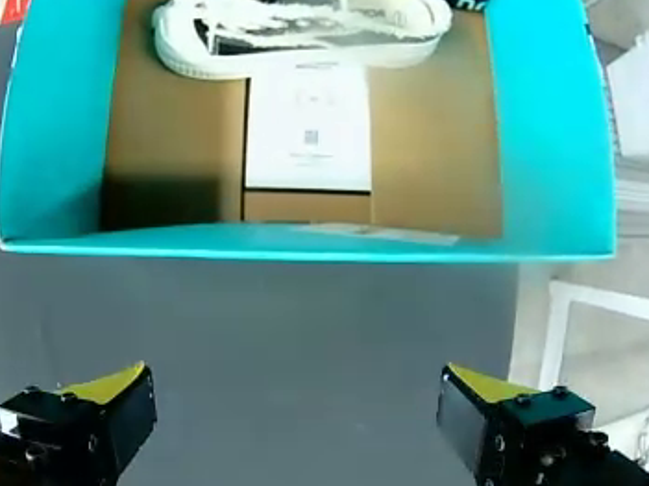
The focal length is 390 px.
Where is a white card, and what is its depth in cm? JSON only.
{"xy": [309, 128], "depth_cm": 34.8}
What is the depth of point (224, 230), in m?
0.288
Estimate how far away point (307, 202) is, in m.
0.349
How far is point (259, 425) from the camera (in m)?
0.352
